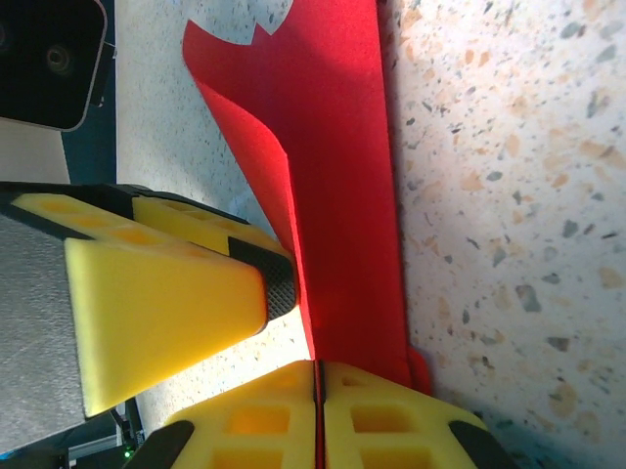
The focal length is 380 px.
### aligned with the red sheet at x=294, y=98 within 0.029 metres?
Nope

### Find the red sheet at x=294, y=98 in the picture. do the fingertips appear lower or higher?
Lower

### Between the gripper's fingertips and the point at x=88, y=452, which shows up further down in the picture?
The point at x=88, y=452

